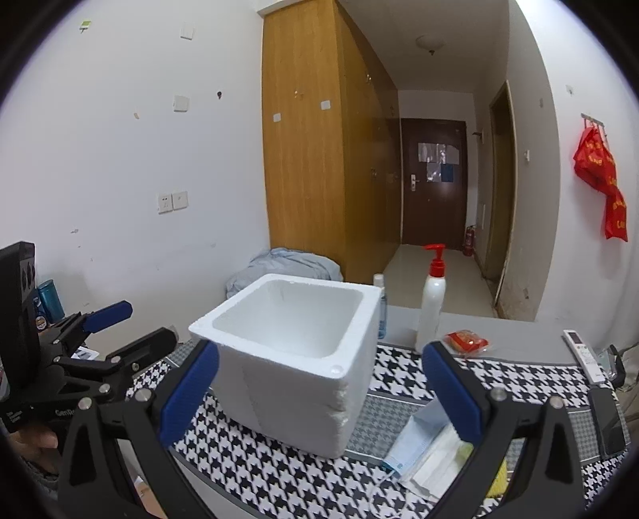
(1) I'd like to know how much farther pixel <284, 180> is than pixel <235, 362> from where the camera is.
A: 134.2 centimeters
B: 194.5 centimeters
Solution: A: 134.2 centimeters
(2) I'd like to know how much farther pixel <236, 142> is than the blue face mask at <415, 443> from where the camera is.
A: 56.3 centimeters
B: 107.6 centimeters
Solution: B: 107.6 centimeters
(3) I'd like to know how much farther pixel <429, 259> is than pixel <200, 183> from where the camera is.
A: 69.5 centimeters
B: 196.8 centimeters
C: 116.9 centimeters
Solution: B: 196.8 centimeters
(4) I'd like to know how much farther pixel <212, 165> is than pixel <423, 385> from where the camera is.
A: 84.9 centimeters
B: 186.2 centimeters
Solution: A: 84.9 centimeters
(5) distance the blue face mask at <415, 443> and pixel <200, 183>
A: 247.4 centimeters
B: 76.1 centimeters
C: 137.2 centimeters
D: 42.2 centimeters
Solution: C: 137.2 centimeters
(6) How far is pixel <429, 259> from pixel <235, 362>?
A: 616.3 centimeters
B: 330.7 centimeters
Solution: B: 330.7 centimeters
